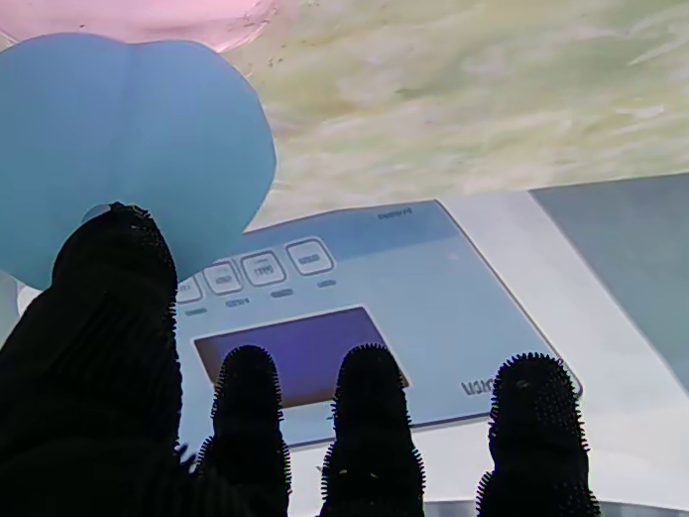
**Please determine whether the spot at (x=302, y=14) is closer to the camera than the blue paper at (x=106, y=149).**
No.

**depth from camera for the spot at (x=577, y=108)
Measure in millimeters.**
It's roughly 236 millimeters from the lens.

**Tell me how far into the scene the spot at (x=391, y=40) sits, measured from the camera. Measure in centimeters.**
Roughly 17.0 centimeters from the viewpoint.

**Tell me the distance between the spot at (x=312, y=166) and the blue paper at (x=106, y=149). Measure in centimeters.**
Somewhere around 13.1 centimeters.

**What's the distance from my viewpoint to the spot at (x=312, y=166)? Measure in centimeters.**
Estimated at 25.1 centimeters.

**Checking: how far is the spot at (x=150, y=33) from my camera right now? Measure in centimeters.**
I'd estimate 14.1 centimeters.

